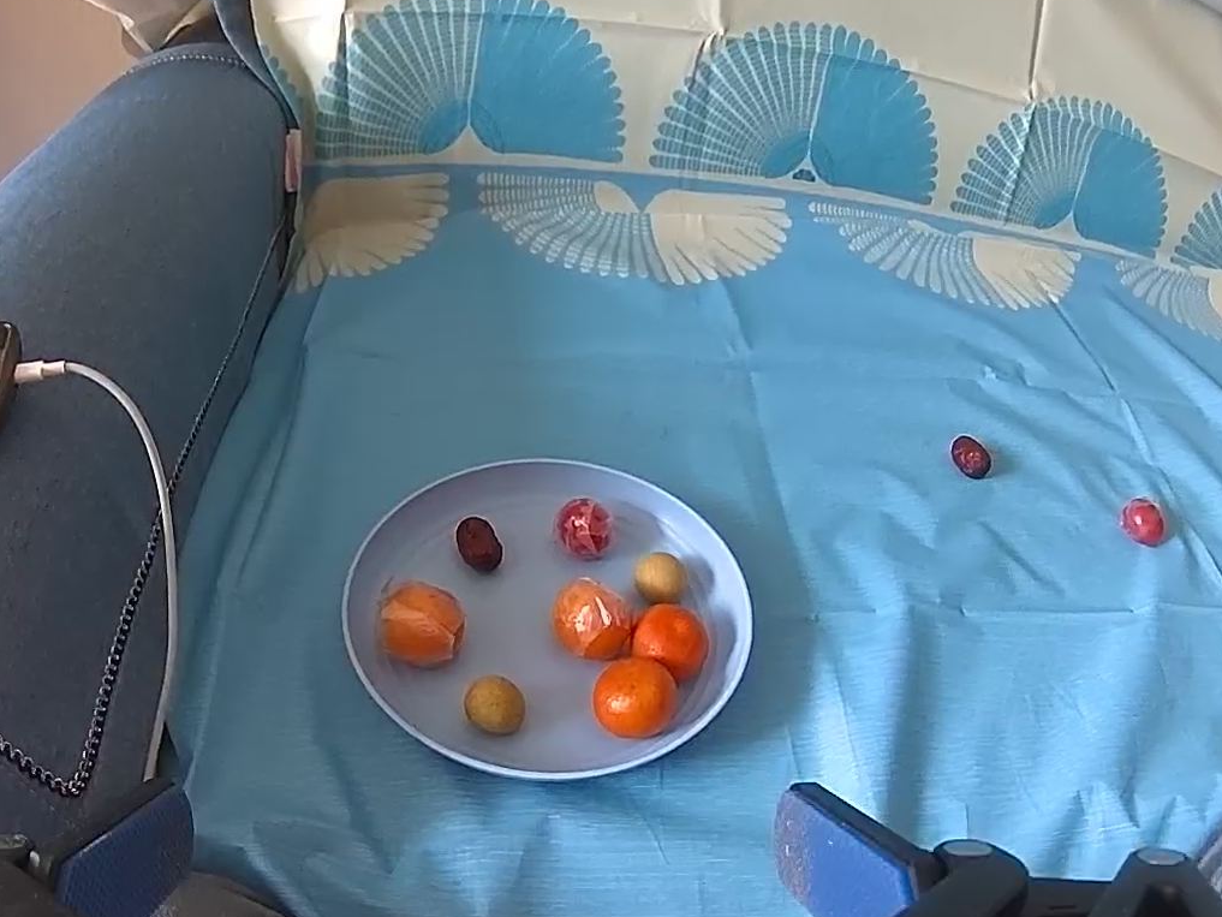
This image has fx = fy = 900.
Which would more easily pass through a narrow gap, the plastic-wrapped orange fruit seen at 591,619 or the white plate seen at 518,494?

the plastic-wrapped orange fruit

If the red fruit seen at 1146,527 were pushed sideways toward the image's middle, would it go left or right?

left

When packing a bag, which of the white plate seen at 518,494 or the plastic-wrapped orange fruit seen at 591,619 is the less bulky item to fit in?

the plastic-wrapped orange fruit

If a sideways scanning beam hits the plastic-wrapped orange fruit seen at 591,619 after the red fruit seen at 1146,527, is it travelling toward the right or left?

left

